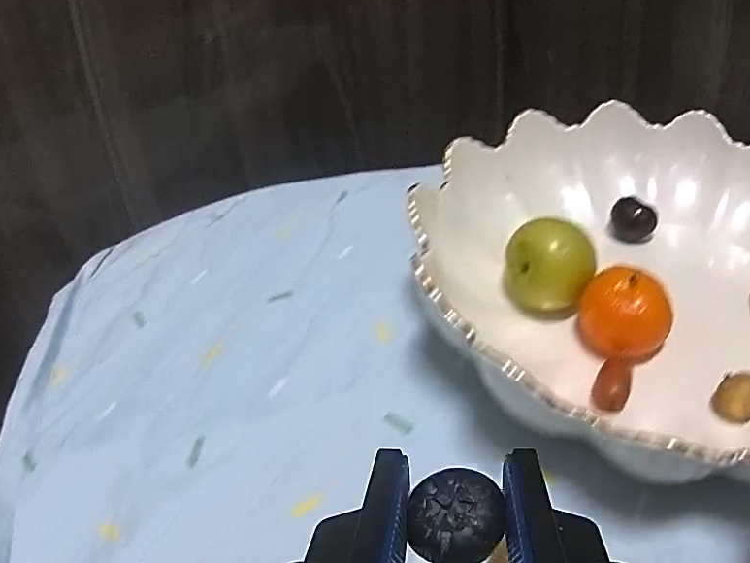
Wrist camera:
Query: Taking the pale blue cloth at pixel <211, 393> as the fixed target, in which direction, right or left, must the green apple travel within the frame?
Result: left
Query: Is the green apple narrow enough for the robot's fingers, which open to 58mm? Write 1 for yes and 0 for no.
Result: 1
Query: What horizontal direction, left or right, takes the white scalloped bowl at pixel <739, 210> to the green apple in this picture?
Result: left
